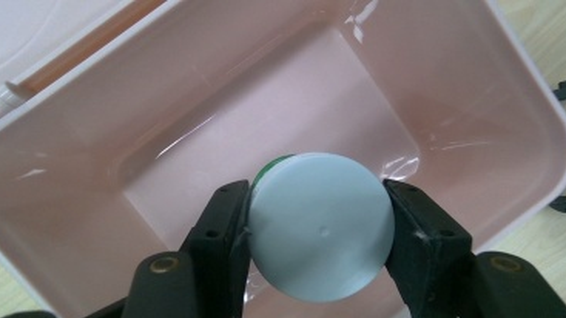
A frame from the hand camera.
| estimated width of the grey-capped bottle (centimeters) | 4.0 |
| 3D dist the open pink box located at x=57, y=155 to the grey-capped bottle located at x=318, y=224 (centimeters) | 15.2 |
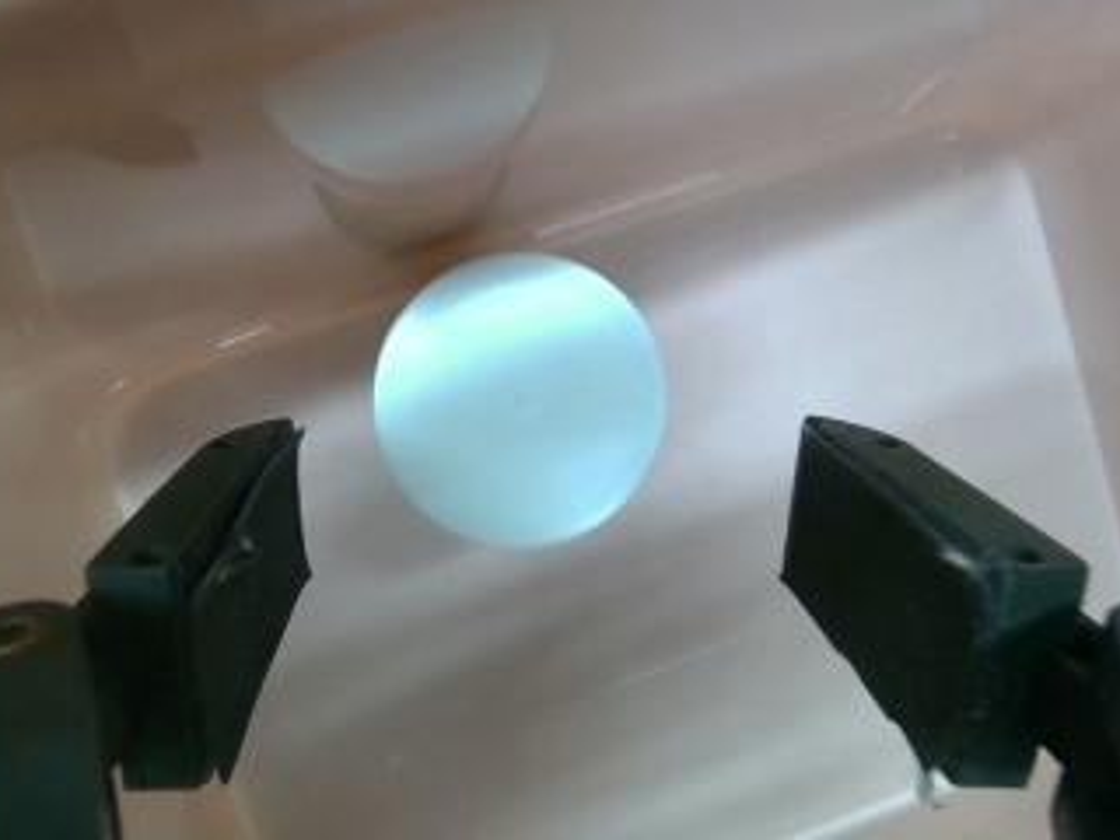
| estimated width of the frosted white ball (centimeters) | 4.0 |
